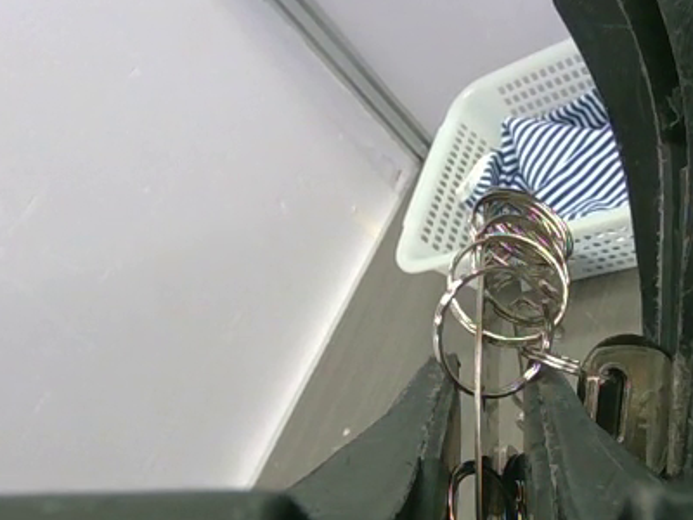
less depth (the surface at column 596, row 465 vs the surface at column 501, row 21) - the surface at column 596, row 465
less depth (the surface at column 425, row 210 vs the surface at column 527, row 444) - the surface at column 527, row 444
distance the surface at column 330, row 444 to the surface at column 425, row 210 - 25.2 centimeters
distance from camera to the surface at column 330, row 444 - 76.3 centimeters
